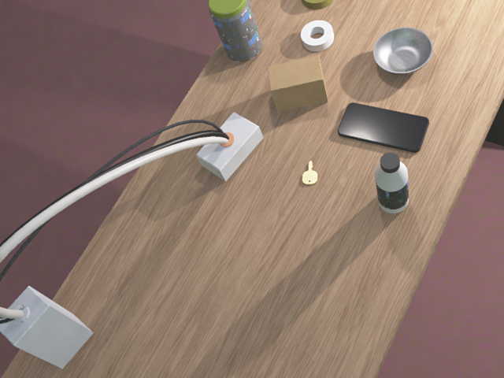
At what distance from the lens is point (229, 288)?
1106 millimetres

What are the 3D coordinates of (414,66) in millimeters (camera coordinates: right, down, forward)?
(308, -232, 1226)

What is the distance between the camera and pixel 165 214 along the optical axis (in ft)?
3.952

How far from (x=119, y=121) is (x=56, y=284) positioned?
0.684 m

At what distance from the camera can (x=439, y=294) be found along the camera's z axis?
195.0cm

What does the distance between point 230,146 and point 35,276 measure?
1.394 meters

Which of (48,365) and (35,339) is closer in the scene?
(35,339)

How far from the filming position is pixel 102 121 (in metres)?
2.575

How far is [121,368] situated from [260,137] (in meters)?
0.482

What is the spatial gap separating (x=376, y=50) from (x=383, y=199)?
0.329 metres

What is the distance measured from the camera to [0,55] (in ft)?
9.496

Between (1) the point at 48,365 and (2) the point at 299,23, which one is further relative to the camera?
(2) the point at 299,23

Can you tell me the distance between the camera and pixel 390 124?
1.175 meters

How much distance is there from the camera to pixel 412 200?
1.104 metres

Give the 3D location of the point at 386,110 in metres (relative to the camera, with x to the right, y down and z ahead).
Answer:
(0.247, -0.144, 1.190)

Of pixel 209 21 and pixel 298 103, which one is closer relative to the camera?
pixel 298 103

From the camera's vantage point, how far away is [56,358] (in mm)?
1076

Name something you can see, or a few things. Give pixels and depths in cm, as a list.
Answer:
- bottle (391, 183): 101.6 cm
- bowl (403, 50): 124.9 cm
